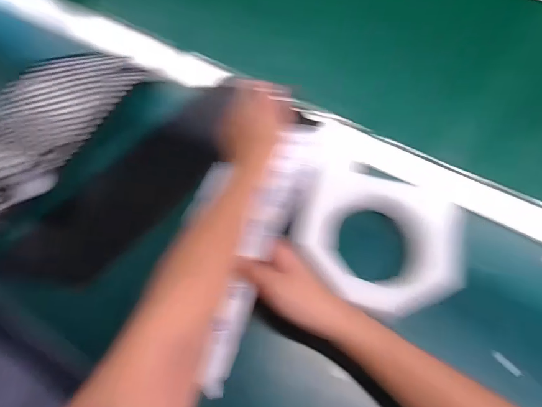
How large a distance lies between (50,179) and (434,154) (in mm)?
825

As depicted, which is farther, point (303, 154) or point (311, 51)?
point (311, 51)

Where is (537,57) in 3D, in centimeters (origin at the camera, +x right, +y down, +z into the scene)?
(54.0, -29.6, 77.5)

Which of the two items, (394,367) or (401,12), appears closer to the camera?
(394,367)

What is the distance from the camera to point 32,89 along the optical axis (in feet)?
1.407

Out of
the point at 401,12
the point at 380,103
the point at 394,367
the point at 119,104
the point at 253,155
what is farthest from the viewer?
the point at 380,103

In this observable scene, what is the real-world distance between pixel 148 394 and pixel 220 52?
88.0cm

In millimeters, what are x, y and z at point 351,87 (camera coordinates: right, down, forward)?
(206, -301, 953)

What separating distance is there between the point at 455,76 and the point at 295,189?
63.8 cm

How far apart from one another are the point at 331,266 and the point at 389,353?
89 mm

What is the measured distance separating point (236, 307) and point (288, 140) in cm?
20.6

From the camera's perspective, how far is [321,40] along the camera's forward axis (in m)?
0.932

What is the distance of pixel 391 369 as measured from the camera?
0.295 m

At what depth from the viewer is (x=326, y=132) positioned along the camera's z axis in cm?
44.5

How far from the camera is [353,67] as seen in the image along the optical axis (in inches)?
36.82

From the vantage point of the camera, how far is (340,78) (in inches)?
37.52

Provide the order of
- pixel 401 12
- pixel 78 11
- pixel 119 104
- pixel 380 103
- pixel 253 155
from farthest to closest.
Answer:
pixel 380 103
pixel 401 12
pixel 78 11
pixel 119 104
pixel 253 155

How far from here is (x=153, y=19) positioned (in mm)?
829

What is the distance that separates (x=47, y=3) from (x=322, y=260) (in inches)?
28.52

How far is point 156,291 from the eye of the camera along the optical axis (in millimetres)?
249

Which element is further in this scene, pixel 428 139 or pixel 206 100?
pixel 428 139

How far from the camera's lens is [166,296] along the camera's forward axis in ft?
0.813

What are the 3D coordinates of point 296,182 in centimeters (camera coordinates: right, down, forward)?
(2.6, -2.3, 39.3)
